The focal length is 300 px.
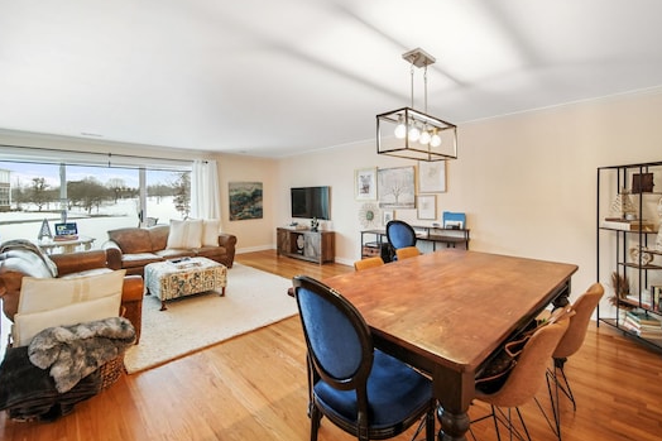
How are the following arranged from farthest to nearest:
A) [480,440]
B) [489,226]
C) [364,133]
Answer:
[364,133] > [489,226] > [480,440]

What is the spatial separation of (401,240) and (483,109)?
71.3 inches

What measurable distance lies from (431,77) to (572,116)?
194 cm

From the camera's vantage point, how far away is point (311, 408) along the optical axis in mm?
1628

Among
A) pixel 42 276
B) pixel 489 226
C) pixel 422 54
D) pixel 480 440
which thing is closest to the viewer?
pixel 480 440

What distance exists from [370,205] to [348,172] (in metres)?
0.81

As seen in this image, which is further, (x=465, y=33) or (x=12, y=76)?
(x=12, y=76)

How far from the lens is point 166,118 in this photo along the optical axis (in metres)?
3.59

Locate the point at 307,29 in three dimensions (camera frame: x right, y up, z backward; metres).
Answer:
(-0.15, 1.16, -1.78)

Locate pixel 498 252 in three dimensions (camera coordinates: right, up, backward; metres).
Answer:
(2.12, -0.39, -3.98)

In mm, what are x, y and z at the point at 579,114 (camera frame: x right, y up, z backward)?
(2642, 1147, -3348)

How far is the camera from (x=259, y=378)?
7.19ft

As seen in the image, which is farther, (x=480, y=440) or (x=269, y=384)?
(x=269, y=384)

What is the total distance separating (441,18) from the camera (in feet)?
5.65

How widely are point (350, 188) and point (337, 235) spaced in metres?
0.99

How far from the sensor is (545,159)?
3.59 m

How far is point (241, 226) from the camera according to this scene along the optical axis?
22.8ft

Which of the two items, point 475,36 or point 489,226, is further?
point 489,226

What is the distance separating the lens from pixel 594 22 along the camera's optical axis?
1.81m

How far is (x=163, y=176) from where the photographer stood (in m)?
5.87

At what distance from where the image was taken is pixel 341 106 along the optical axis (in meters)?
3.34

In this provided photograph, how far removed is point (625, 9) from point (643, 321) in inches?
101

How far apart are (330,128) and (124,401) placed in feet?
12.4
